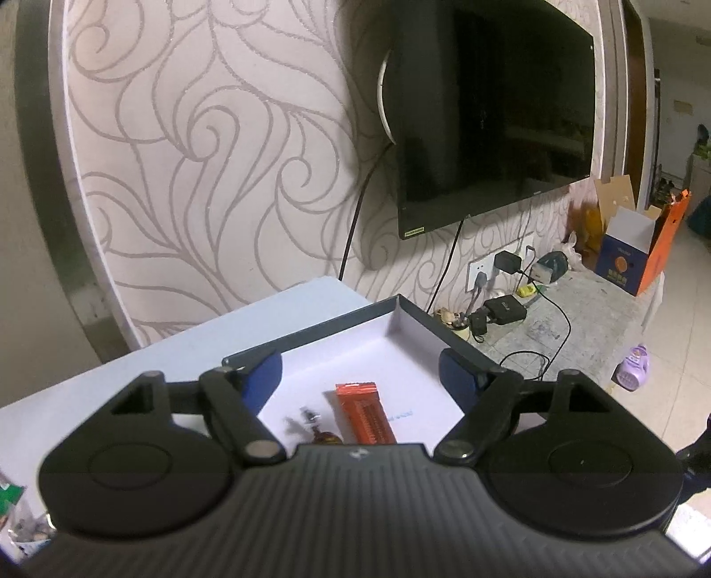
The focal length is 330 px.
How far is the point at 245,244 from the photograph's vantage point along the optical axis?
485 mm

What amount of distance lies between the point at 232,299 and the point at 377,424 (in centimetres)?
36.7

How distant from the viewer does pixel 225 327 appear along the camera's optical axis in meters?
0.352

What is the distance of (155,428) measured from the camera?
0.057 m

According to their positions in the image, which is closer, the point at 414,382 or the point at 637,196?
the point at 414,382

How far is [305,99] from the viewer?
446 mm

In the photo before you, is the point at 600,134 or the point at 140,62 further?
the point at 600,134

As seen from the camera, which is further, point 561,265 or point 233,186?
point 561,265

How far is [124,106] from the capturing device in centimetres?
30.4

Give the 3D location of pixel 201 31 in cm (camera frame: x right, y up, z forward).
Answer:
(-21.5, 32.6, 31.6)

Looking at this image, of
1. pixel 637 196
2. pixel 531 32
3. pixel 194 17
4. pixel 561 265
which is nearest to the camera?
pixel 194 17

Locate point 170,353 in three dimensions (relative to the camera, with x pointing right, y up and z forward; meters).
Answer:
(-0.208, -0.088, 0.313)

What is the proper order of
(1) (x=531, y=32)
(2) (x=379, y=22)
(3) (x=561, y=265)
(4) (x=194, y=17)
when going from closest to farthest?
(4) (x=194, y=17)
(2) (x=379, y=22)
(1) (x=531, y=32)
(3) (x=561, y=265)

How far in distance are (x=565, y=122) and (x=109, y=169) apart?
1.043 m

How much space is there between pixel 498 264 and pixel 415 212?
0.450 meters

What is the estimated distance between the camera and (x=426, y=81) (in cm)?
44.8

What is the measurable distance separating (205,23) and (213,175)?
227 millimetres

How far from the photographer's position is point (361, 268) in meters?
0.630

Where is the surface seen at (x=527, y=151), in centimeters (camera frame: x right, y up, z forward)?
(39.2, 28.5, 66.8)

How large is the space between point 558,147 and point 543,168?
0.107m

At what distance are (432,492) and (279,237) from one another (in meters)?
0.496

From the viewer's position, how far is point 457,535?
1.42 inches

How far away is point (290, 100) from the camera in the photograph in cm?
43.4
